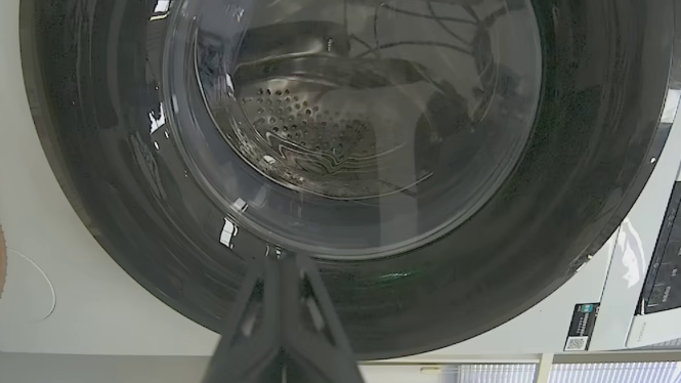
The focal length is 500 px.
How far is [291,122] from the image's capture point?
0.414m

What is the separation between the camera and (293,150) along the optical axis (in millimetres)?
425

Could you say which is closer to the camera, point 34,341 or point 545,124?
point 545,124

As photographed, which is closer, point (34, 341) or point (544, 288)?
point (544, 288)

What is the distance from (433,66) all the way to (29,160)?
34.7 cm

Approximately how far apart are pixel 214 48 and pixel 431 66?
168 mm

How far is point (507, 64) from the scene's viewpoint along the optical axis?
0.376m

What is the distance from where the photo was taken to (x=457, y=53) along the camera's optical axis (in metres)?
0.381

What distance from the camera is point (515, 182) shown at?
390mm

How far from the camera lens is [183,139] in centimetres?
39.7

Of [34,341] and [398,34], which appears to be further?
[34,341]

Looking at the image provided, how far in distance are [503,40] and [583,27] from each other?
0.054 meters

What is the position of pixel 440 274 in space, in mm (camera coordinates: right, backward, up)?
(81, -421, -69)

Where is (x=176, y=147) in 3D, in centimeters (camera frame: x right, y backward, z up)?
(-13.3, -39.4, 3.5)

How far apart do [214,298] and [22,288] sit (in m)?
0.227

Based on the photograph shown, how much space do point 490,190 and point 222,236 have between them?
0.726 ft

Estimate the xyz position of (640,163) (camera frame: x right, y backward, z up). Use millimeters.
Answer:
(201, -350, 19)

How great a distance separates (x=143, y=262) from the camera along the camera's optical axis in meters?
0.401

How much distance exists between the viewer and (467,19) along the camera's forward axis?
36.9 cm

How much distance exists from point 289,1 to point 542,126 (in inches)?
8.10

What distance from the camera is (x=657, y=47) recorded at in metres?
0.319
